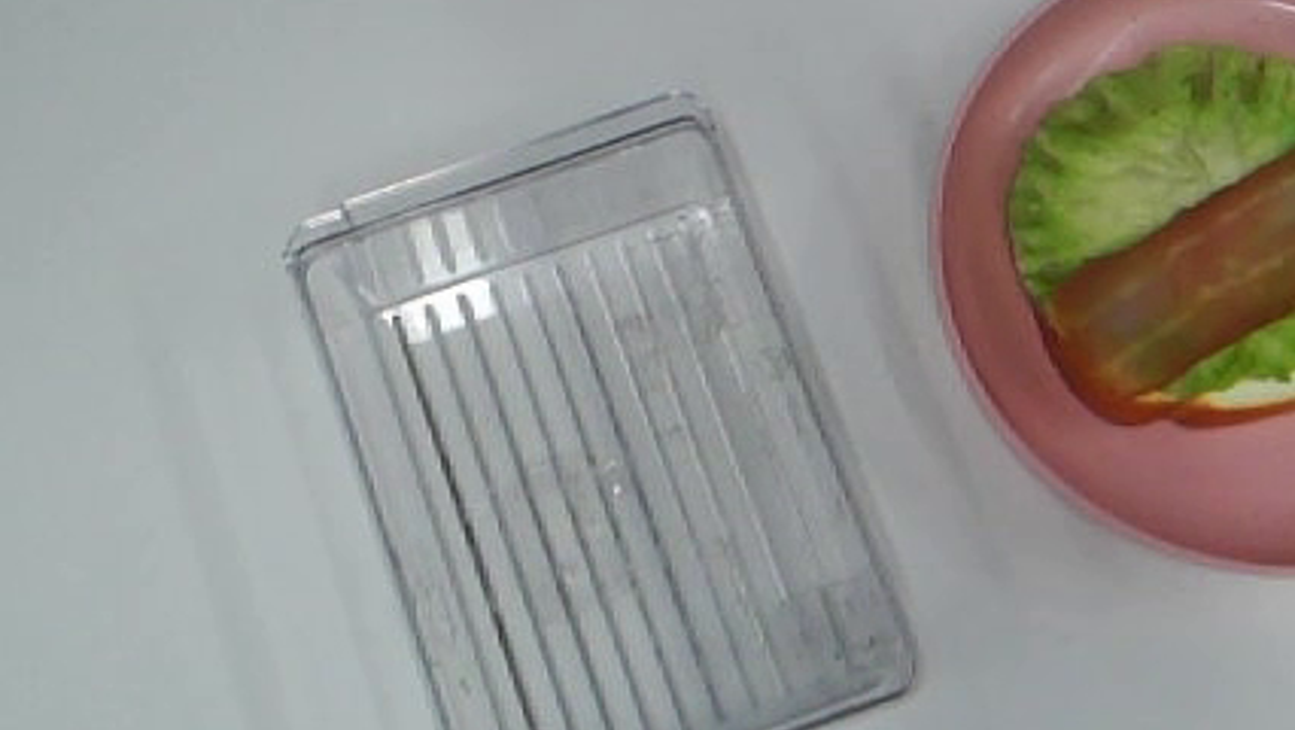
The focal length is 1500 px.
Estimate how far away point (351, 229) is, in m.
0.497
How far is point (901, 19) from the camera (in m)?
0.513
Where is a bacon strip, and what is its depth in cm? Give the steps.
Pixel: (1235, 263)
Edge pixels: (1204, 200), (1283, 315)
Size in pixels = √((1283 - 1204)² + (315 - 200)²) = 140 px
Real size ≈ 4.3 cm
Depth = focal length × real size / size in pixels = 1500 × 4.3 / 140 = 46.1 cm
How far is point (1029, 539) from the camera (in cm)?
47.5
